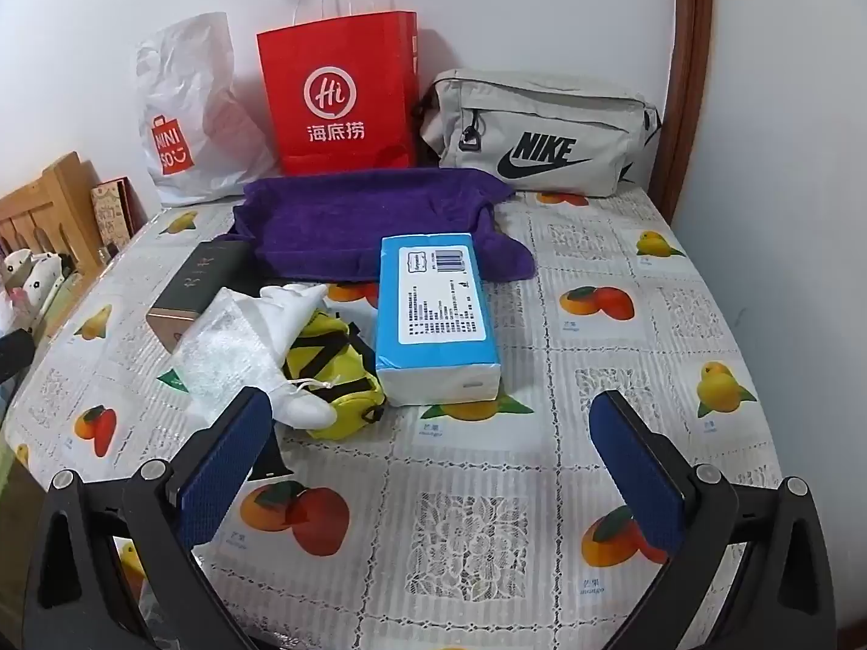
Question: Regardless of apparent size in the photo, which is smaller, the blue tissue pack or the grey Nike bag at (x=539, y=132)?
[a] the blue tissue pack
[b] the grey Nike bag
Answer: a

Question: The purple towel at (x=320, y=228) is fixed in place. Closer to the camera or farther from it: which way does the blue tissue pack have to go to reach it?
[a] farther
[b] closer
Answer: a

Question: Is the purple towel at (x=320, y=228) to the left or right of the grey Nike bag at (x=539, y=132) in the image?
[a] left
[b] right
Answer: a

Question: Direction in the image for moving the grey Nike bag at (x=539, y=132) to the blue tissue pack? Pick up or down.
[a] up
[b] down
Answer: b

Question: With the blue tissue pack as the fixed target, is the purple towel at (x=320, y=228) moved down or up in the image?
[a] up
[b] down
Answer: b

Question: Imagine the robot picked up the grey Nike bag at (x=539, y=132) and placed it at the blue tissue pack. Would it have moved the object closer to the camera or farther from the camera?
[a] closer
[b] farther
Answer: a

